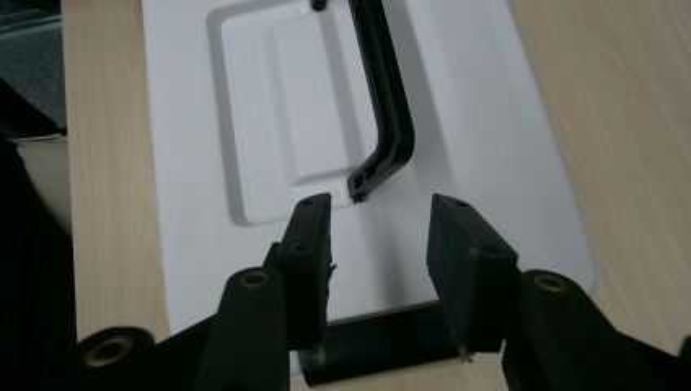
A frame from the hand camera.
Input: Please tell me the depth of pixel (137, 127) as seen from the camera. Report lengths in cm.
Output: 33 centimetres.
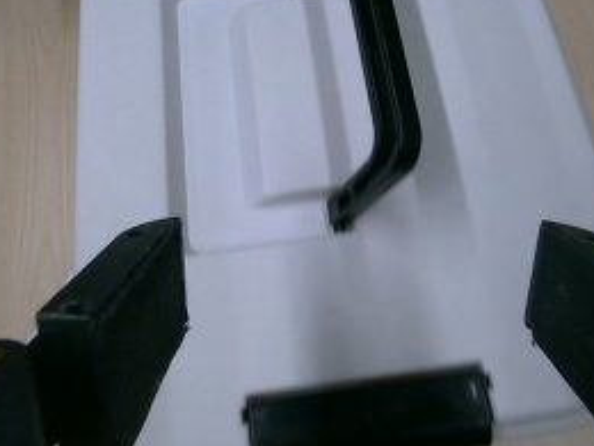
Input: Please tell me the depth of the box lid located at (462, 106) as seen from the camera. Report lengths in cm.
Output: 17 centimetres.
